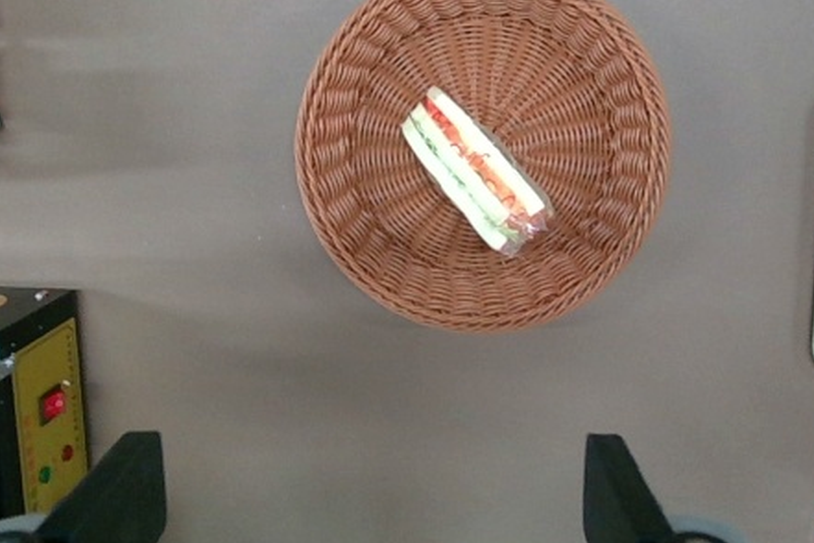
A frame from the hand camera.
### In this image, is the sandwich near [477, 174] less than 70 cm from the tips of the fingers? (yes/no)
Yes

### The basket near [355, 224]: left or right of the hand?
Should be left.

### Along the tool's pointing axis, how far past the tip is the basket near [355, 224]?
About 17.5 in along the axis.

